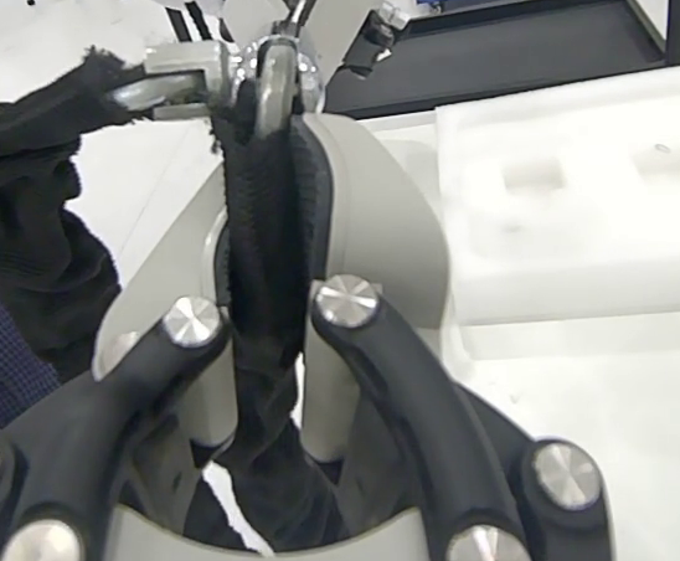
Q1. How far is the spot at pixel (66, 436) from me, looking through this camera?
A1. Approximately 7.2 centimeters.

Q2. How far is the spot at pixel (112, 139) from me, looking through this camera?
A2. Approximately 198.8 centimeters.

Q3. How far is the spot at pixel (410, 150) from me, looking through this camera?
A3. Approximately 55.8 centimeters.

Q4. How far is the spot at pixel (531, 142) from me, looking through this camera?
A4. Approximately 45.9 centimeters.

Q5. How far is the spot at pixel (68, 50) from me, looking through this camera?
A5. Approximately 274.4 centimeters.

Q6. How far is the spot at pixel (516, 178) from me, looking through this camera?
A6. Approximately 44.1 centimeters.

